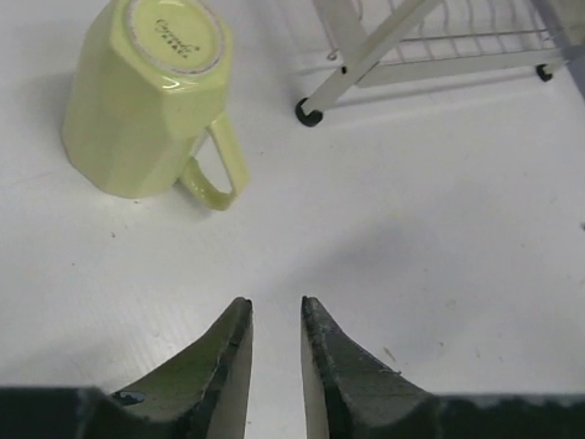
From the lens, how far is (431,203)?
0.446m

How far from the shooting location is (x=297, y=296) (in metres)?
0.346

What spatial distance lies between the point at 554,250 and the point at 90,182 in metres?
0.466

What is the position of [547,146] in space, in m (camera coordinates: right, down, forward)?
(0.297, -0.085, 0.577)

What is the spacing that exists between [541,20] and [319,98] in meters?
0.424

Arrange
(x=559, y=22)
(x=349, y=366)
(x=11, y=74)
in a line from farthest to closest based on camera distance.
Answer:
(x=559, y=22), (x=11, y=74), (x=349, y=366)

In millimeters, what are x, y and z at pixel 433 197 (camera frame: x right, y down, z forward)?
(129, -20, 451)

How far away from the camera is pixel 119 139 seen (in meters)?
0.253

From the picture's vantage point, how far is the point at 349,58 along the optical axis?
1.140 ft

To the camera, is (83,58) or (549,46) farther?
(549,46)

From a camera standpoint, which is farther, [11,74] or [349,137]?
[349,137]

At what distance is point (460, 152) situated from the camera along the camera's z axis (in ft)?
1.611

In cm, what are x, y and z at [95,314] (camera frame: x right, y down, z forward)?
(-11.4, 5.5, 27.5)

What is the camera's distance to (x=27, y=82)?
0.982 ft

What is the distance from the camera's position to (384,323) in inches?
14.84

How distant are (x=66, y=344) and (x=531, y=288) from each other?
1.390ft

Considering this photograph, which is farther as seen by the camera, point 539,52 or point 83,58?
point 539,52

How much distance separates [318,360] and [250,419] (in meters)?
0.233

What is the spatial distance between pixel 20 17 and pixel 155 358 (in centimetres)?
23.3

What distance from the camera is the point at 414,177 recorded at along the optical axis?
0.447 metres

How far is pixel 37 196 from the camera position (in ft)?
0.920

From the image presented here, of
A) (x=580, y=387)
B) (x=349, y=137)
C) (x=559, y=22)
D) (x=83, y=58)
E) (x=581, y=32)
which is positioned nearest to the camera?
(x=83, y=58)

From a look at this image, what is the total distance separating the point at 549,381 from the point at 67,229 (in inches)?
17.30
